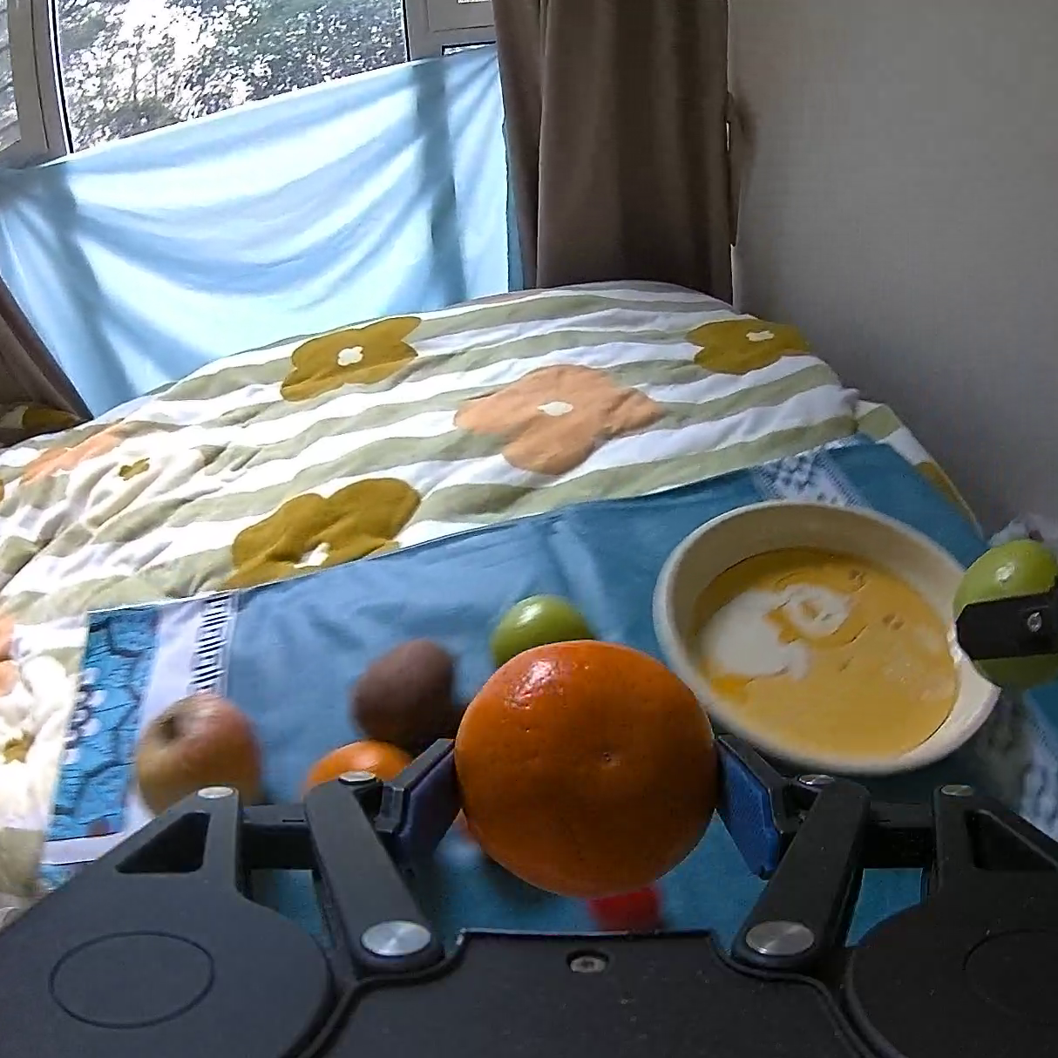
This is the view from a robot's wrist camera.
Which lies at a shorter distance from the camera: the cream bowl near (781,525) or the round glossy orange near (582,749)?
The round glossy orange.

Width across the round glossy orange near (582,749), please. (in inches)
2.1 in.

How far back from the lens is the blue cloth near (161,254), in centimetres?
114.7 cm.

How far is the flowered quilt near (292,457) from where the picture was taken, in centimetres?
90.6 cm.

